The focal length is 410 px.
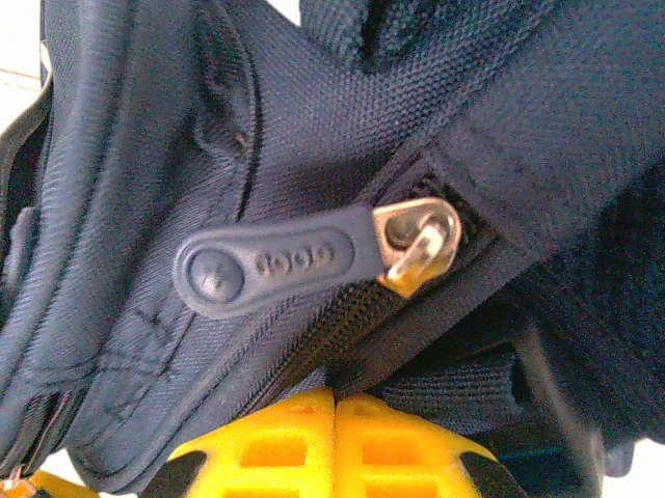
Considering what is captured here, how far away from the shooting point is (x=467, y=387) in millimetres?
77

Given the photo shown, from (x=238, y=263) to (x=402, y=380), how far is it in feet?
0.139

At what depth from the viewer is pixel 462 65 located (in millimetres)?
67

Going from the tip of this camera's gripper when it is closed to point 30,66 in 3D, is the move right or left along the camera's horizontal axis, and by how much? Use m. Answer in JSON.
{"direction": "left", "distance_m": 0.447}

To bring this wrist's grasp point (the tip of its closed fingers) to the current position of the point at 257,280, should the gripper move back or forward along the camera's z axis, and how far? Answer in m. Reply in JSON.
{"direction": "back", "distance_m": 0.025}

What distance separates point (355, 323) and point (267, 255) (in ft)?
0.081

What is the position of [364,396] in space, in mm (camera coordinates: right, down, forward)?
(6, 30, 84)

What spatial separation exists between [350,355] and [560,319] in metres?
0.042

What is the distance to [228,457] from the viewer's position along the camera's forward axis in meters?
0.063

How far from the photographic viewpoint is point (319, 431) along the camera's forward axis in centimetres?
7.0

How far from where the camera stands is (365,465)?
61 millimetres

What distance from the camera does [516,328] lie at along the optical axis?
74 millimetres

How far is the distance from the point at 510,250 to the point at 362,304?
2.8cm

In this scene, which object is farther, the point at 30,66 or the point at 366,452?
the point at 30,66

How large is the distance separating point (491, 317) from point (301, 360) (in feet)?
0.132

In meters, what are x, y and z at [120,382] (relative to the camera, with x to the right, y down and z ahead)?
(-0.064, 0.039, 0.122)

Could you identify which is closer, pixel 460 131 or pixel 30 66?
pixel 460 131

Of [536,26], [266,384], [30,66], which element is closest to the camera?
[536,26]

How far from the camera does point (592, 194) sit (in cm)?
6.7

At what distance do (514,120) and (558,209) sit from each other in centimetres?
1.6

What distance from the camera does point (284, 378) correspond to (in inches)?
3.62

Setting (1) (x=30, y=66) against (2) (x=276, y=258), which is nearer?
(2) (x=276, y=258)

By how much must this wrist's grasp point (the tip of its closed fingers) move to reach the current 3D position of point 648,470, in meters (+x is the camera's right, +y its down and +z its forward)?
(0.078, 0.019, 0.008)

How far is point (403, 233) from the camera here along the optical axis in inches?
2.70

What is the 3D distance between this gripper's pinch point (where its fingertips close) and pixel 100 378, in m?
0.076

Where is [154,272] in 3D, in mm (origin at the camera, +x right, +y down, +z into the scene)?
(-47, 5, 109)

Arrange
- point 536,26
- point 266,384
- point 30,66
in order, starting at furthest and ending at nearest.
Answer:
point 30,66 > point 266,384 > point 536,26
